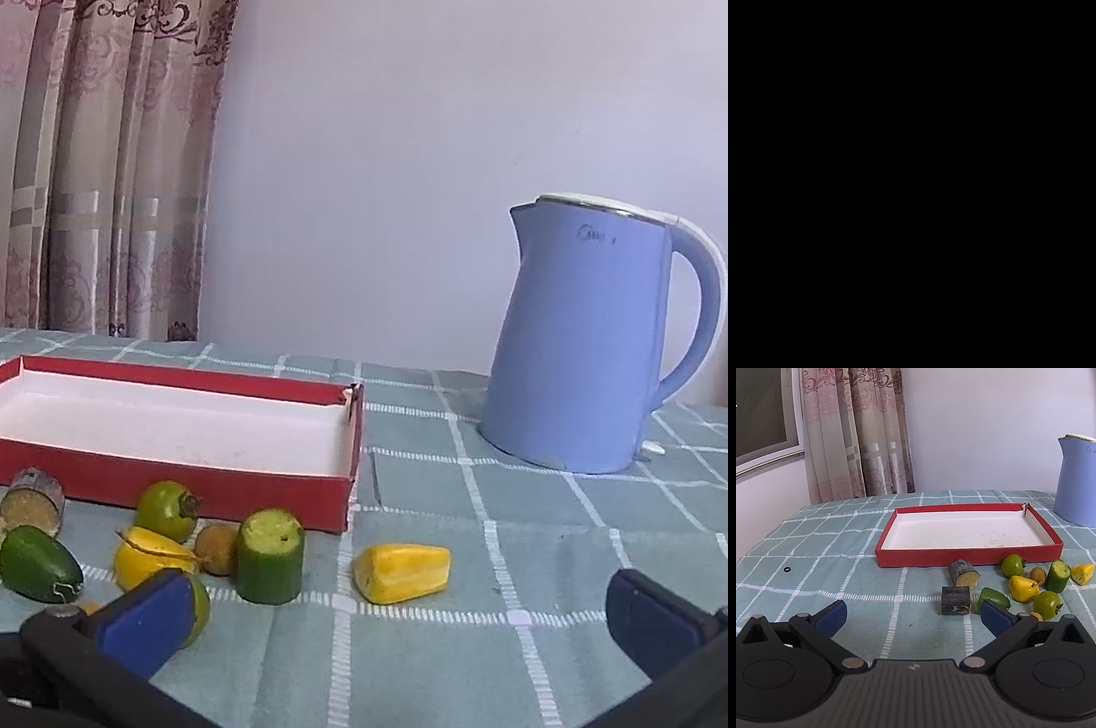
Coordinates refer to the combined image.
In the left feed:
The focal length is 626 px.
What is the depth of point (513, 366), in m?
0.538
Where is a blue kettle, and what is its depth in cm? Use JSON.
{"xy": [604, 335], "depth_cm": 49.6}
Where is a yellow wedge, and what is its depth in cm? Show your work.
Pixel: (402, 573)
Opposite edges: (352, 574), (449, 574)
Span in the image = 449 - 352 = 97 px
Actual span ~ 5.0 cm
Distance from the camera = focal length * actual span / span in the image = 626 * 5.0 / 97 = 32.3 cm
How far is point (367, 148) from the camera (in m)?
1.259
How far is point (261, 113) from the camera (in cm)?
129.0
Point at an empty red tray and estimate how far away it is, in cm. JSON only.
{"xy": [127, 468], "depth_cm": 33.6}
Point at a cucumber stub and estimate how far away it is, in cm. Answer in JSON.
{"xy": [272, 557], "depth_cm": 28.2}
